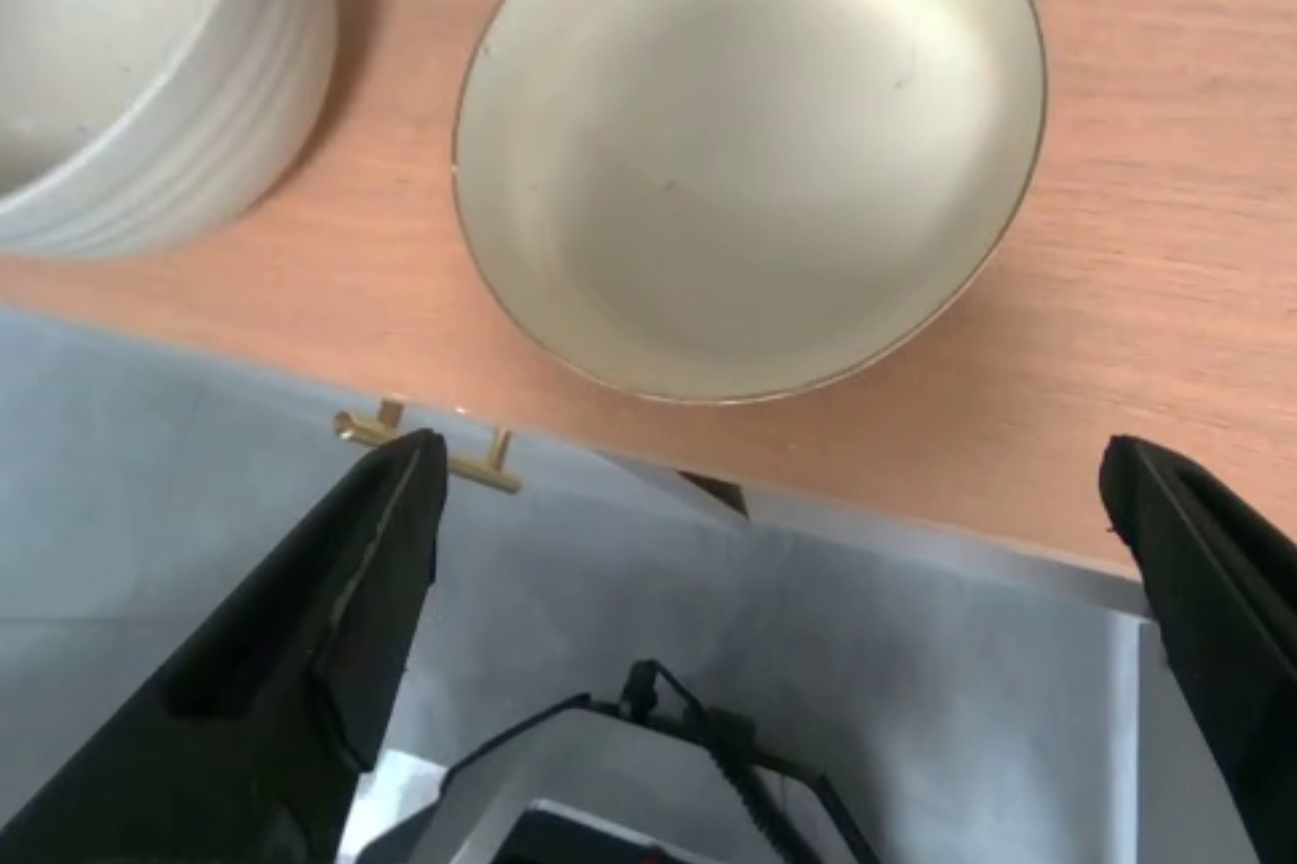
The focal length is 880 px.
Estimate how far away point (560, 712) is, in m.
0.822
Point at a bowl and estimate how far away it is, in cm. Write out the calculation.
Pixel: (747, 161)
Edge pixels: (458, 201), (1020, 201)
Apparent size = 1020 - 458 = 562 px
Real size: about 14.6 cm
Distance = focal length * real size / apparent size = 880 * 14.6 / 562 = 22.9 cm
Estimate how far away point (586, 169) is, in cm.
26.2
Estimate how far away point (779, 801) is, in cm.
77.3
